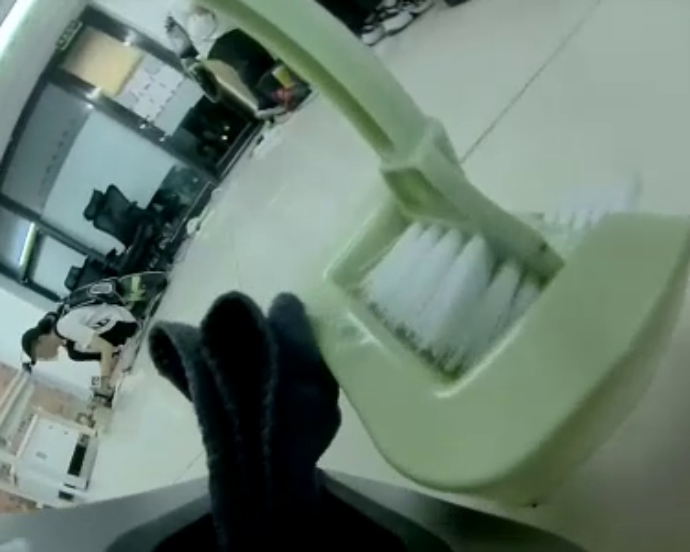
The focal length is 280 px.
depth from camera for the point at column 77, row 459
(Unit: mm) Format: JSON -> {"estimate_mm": 1865}
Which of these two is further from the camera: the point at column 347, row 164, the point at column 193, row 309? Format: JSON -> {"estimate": "point at column 193, row 309"}
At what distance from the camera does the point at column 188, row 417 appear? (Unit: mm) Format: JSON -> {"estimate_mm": 366}
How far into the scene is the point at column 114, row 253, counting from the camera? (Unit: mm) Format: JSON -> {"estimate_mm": 2233}
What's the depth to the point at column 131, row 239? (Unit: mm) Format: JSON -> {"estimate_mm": 2371}
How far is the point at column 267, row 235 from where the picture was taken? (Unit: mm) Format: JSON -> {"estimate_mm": 553}
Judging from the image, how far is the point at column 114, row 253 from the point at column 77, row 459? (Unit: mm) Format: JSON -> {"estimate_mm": 2582}
